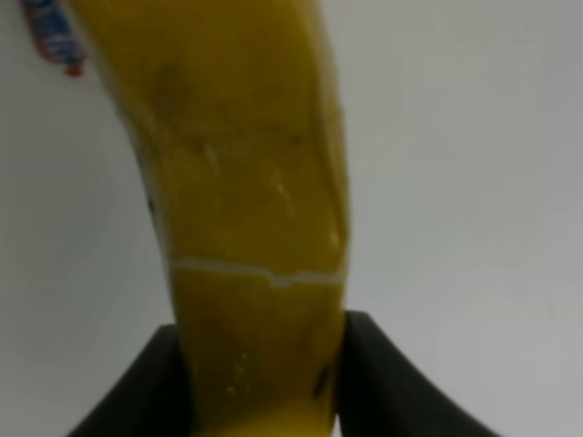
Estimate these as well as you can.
[request] Say the depth of the spot at pixel (423, 172). (in centimetres) Format: JSON
[reply] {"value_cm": 28.9}
[request] Report the depth value at the spot at pixel (567, 138). (in centimetres) Format: JSON
[reply] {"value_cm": 29.8}
[request] How far is the spot at pixel (567, 138) to the spot at pixel (397, 125) in centimetres? Format: JSON
[reply] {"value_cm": 9.6}
[request] Find the depth of the spot at pixel (371, 101). (in centimetres) Format: JSON
[reply] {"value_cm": 27.0}
[request] Depth reading at the spot at pixel (397, 125) in centimetres? Format: JSON
[reply] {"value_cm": 27.6}
[request] Looking at this photo, what's the depth of the spot at pixel (75, 139) in centimetres? Format: JSON
[reply] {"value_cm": 26.5}
